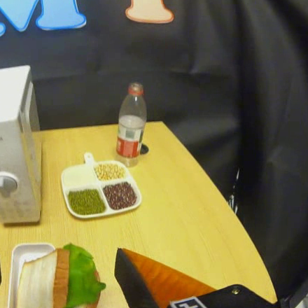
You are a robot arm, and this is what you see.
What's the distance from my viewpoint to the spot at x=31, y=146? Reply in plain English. I'd estimate 33.8 centimeters.
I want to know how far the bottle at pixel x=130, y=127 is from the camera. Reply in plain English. Maybe 48.8 centimeters.
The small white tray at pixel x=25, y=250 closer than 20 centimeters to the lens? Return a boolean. false
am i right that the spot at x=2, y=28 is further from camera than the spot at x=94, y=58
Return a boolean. false
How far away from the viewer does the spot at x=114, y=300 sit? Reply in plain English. The depth is 27.7 centimeters.
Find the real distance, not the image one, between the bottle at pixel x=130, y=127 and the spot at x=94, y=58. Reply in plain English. It's about 30.3 centimeters.
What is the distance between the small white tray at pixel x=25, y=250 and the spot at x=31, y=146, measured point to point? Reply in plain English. Around 20.3 centimeters.
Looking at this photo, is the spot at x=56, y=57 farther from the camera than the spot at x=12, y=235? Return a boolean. true
